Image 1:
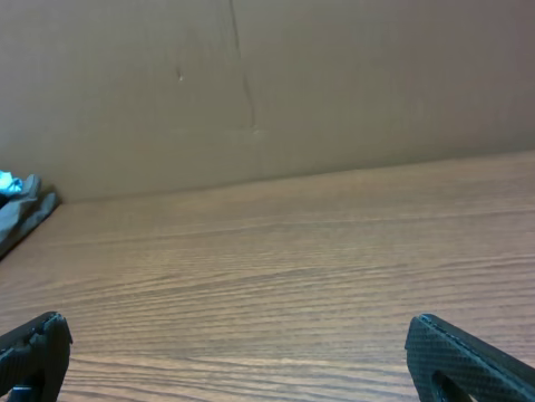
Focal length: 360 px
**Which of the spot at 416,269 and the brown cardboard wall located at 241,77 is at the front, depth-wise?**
spot at 416,269

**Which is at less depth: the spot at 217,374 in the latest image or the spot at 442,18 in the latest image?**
spot at 217,374 in the latest image

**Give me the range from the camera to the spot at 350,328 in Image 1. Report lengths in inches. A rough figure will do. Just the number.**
13

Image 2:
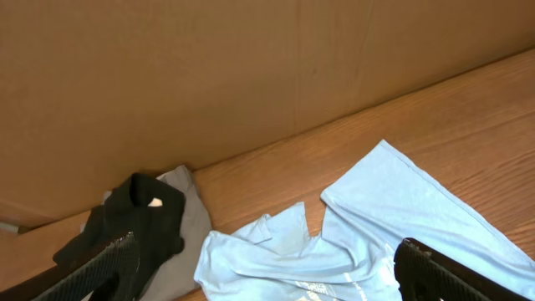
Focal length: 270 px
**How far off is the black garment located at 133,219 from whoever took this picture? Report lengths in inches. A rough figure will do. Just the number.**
20

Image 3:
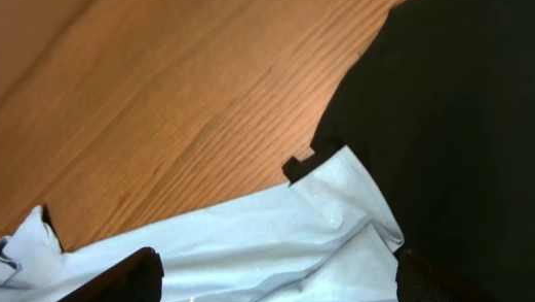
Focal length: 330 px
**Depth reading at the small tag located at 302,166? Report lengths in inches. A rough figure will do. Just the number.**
15

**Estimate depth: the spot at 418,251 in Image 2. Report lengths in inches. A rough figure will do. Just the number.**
3

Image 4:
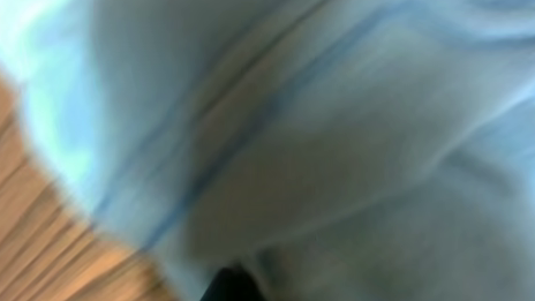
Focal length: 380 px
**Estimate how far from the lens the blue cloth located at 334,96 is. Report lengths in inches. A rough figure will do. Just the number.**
3

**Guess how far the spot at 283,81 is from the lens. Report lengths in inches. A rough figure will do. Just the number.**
3

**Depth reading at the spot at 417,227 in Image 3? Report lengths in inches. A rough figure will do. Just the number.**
14

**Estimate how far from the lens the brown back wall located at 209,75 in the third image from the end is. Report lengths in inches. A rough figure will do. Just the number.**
18

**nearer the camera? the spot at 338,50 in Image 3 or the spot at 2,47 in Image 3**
spot at 338,50 in Image 3

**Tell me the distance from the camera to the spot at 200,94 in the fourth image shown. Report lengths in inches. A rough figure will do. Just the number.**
3

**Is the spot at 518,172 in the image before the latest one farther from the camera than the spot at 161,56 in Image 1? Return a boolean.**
false

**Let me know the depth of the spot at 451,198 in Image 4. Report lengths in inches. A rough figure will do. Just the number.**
4

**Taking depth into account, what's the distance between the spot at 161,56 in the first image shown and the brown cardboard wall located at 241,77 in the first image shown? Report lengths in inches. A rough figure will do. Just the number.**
5

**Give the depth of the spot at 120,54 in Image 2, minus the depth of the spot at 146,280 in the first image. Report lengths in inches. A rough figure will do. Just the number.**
-2

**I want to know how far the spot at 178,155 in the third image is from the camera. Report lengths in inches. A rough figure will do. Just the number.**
17

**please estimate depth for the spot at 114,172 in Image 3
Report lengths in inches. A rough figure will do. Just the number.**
19

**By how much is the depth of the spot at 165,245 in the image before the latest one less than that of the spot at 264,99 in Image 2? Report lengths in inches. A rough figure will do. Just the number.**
4

